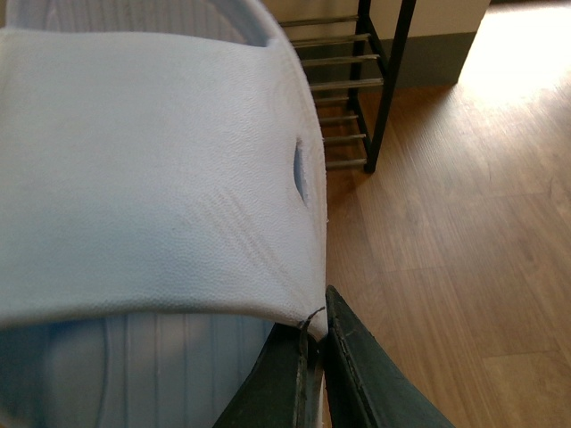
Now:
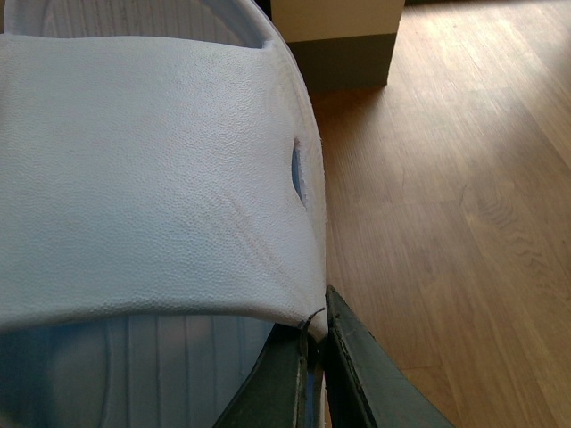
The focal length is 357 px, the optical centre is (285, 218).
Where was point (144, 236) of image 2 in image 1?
moved
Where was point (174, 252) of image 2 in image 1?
moved
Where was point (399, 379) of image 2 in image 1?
on the gripper
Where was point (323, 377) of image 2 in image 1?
on the gripper
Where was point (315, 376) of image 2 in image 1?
on the gripper
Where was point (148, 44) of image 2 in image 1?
moved
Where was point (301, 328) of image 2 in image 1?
on the gripper
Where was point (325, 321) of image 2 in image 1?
on the gripper
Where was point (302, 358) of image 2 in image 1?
on the gripper
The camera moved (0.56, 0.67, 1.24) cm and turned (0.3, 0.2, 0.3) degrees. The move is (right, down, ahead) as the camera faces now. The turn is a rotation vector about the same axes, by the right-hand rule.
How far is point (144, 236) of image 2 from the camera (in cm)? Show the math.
Match in image 1: it moved, so can't triangulate
Estimated depth ≈ 6.5 cm
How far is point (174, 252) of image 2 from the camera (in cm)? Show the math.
Match in image 1: it moved, so can't triangulate
Estimated depth ≈ 6.5 cm
